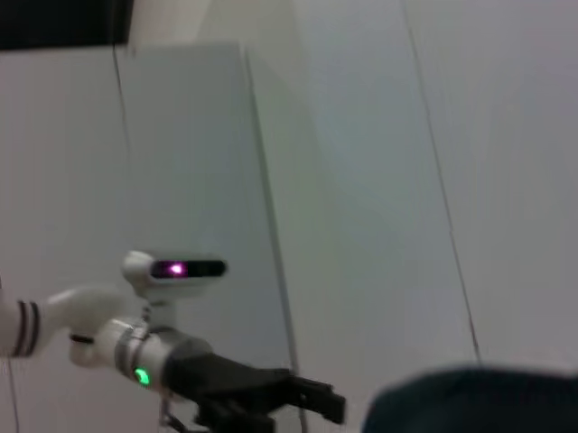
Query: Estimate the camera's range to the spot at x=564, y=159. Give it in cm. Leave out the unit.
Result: 61.8
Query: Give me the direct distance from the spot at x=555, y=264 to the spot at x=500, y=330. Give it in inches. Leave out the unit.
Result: 5.6
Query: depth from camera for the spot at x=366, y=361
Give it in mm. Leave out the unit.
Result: 1094
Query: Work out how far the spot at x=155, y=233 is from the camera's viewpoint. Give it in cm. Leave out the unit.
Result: 139.0
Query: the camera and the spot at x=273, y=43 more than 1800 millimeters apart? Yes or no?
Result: No.
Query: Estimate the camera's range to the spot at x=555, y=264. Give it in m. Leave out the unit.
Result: 0.653
